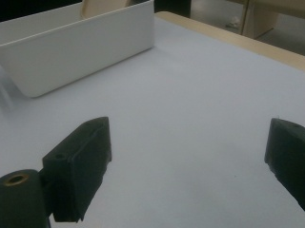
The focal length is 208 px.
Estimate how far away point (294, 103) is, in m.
0.29
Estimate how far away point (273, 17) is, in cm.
206.1
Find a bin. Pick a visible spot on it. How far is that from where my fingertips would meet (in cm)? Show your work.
Where the fingertips would meet: pixel (185, 125), depth ~ 11.2 cm
Bin: pixel (70, 43), depth ~ 31.8 cm
Ahead = object depth - fingertip depth = 31.8 - 11.2 = 20.6 cm
Right of the fingertips ~ -16.2 cm
Down from the fingertips ~ -11.6 cm
Total distance = sqrt(ahead**2 + right**2 + down**2) = sqrt(20.6**2 + (-16.2)**2 + (-11.6)**2) = 28.7 cm
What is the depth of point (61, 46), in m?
0.31
